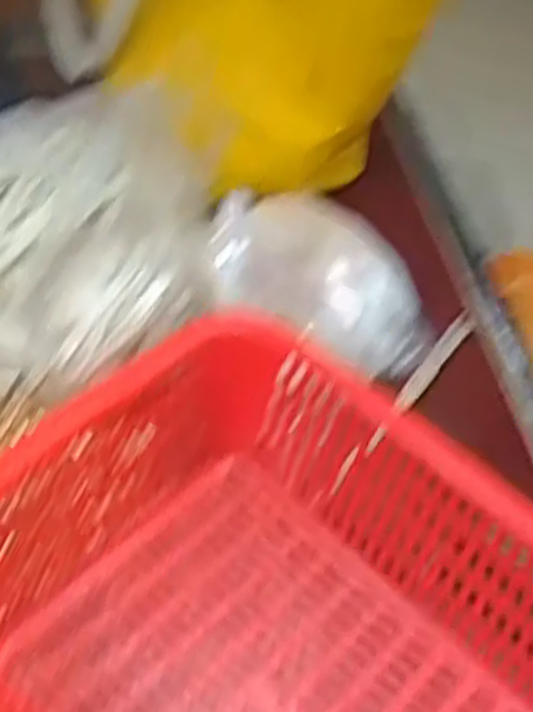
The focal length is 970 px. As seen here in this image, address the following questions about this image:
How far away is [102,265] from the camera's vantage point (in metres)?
0.66

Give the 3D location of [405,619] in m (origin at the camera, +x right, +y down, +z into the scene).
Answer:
(0.090, 0.171, 0.642)

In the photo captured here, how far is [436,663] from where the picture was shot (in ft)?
2.05

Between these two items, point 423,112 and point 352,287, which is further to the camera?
point 423,112

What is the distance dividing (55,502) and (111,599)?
82 millimetres

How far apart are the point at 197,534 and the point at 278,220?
0.25m

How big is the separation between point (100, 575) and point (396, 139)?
50.1 centimetres

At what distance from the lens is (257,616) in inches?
25.52

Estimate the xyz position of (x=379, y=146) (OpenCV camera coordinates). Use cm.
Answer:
(10.5, -19.4, 89.1)

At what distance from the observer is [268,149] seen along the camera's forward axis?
0.88 m

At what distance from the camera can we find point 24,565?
61.5 cm

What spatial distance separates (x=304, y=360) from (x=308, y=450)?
75 millimetres

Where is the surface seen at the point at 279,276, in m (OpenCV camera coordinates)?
(0.010, -0.062, 0.751)

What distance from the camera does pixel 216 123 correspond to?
33.56 inches

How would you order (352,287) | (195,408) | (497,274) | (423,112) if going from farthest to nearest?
1. (423,112)
2. (497,274)
3. (352,287)
4. (195,408)

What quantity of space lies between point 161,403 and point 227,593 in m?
0.14

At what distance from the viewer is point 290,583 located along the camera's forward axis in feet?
2.16

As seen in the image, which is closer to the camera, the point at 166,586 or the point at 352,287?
the point at 166,586

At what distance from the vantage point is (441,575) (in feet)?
2.05

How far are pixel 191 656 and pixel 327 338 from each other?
0.27 metres

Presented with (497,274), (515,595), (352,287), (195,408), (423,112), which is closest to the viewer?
(515,595)

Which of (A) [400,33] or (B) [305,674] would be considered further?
(A) [400,33]

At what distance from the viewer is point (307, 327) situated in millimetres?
763
